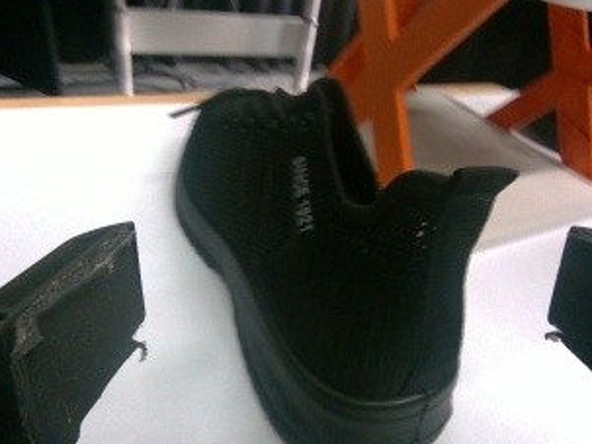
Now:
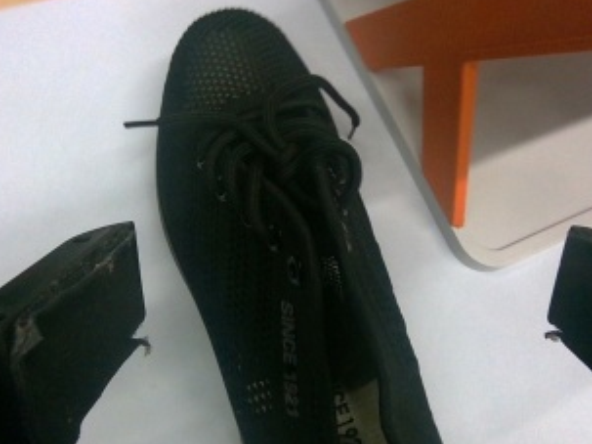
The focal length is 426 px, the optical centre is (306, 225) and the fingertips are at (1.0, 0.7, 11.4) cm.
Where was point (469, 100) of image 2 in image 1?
[404, 128]
